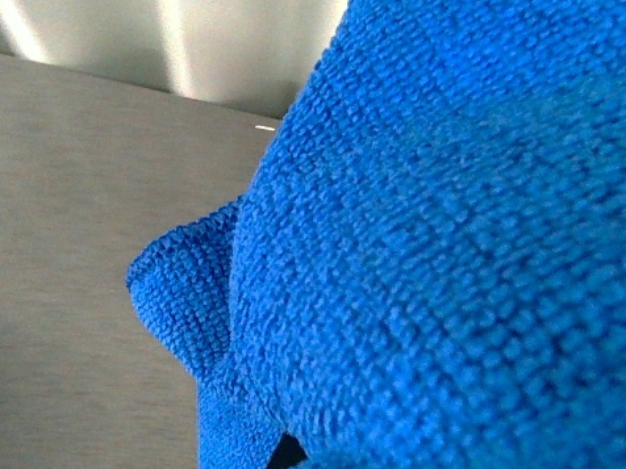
Query: In three-dimensional space, how far apart are the spot at (541,30) and the spot at (612,25)?
Result: 0.9 cm
Query: Tell me the distance from the camera to the towel @ (467,273).
Result: 5.8 cm
Query: does the camera sit more than 89 cm from the spot at (40,424)
Result: nope
Query: Guess how far the spot at (541,30) is from the lens.
Result: 7.6 cm
Query: How much extra distance from the camera does the spot at (122,401) have compared with the spot at (355,109)?
Result: 28.8 cm
Query: Is the spot at (612,25) nearer than 20 cm to the camera or not?
Result: yep
Query: What is the distance between the spot at (387,231) and the towel @ (467,273), measured point to point?
Result: 1.3 cm
